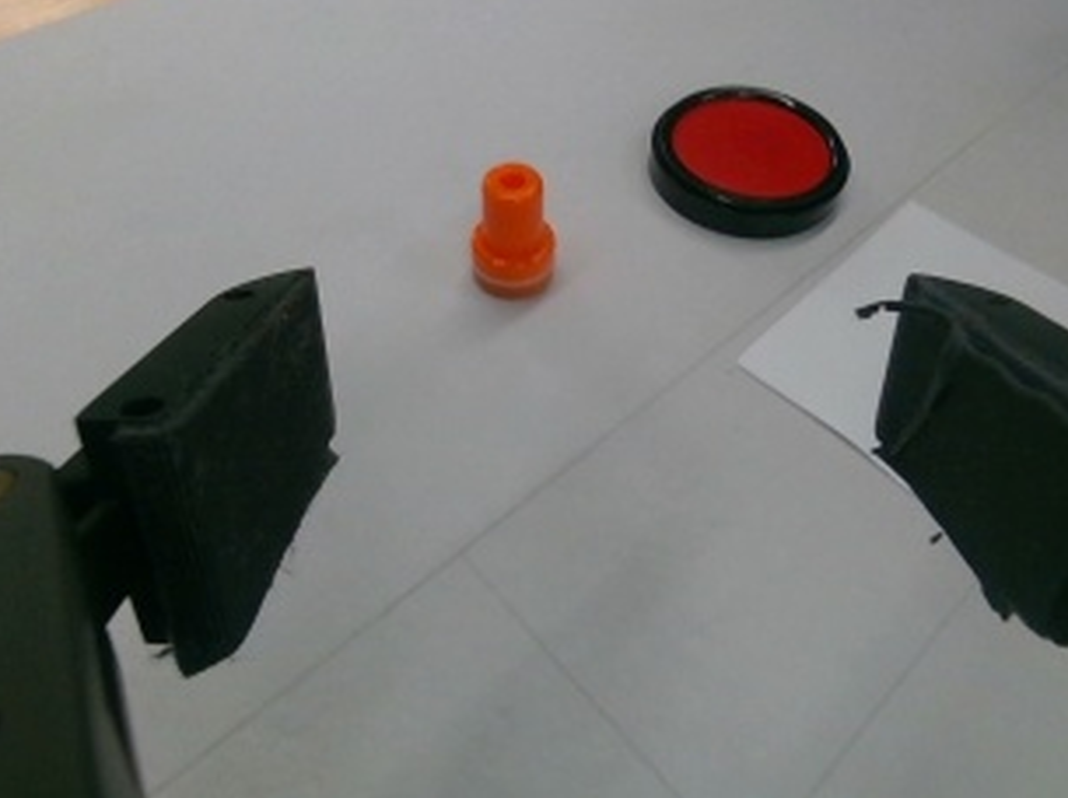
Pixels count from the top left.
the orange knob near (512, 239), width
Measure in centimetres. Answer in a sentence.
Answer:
The orange knob near (512, 239) measures 2 centimetres across.
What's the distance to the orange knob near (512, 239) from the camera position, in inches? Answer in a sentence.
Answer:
The camera sees the orange knob near (512, 239) at a depth of 9 inches.
